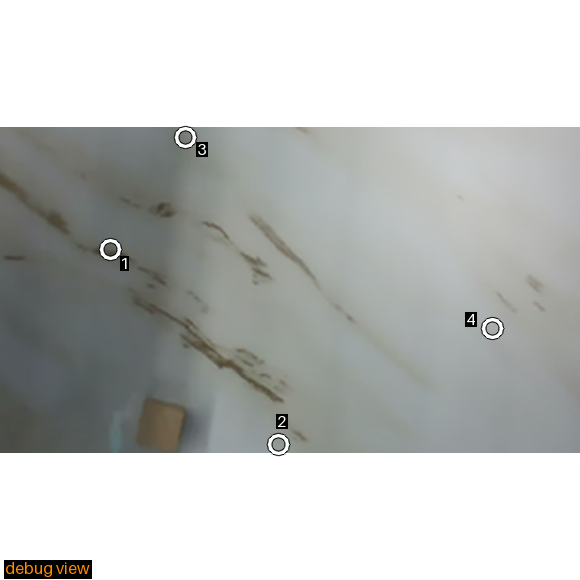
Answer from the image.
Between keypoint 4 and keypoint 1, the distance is 191 millimeters.
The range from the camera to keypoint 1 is 421 millimeters.
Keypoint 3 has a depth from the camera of 425 millimeters.
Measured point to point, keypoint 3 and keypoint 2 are 157 millimeters apart.
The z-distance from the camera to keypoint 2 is 434 millimeters.
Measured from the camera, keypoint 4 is 448 millimeters away.
